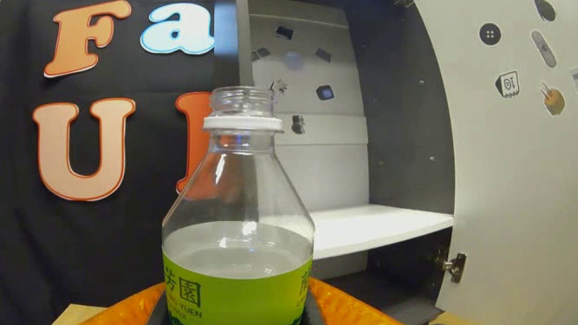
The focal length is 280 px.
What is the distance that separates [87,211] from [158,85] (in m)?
0.287

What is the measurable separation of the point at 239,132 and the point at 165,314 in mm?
97

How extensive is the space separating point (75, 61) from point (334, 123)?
1.557 ft

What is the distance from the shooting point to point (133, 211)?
41.2 centimetres

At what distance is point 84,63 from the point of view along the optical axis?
14.76 inches

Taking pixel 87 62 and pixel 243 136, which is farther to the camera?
pixel 87 62

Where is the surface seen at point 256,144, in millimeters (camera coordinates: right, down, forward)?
(-12, -8, 106)

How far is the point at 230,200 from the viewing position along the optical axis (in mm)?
95

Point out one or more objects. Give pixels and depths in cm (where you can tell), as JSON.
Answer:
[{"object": "cabinet door", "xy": [531, 170]}, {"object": "green-labelled bottle", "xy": [236, 256], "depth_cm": 8.4}]

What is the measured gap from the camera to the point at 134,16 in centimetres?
40.8

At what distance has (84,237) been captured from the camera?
0.375m

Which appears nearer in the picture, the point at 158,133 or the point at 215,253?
the point at 215,253

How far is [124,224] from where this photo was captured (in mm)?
406

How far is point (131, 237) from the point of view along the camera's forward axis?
411 mm

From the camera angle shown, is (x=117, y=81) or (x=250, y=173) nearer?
(x=250, y=173)

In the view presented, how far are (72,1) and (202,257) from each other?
0.660 metres

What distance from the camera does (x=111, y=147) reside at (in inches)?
15.52

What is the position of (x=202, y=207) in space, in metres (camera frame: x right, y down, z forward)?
(-0.031, 0.019, 0.095)
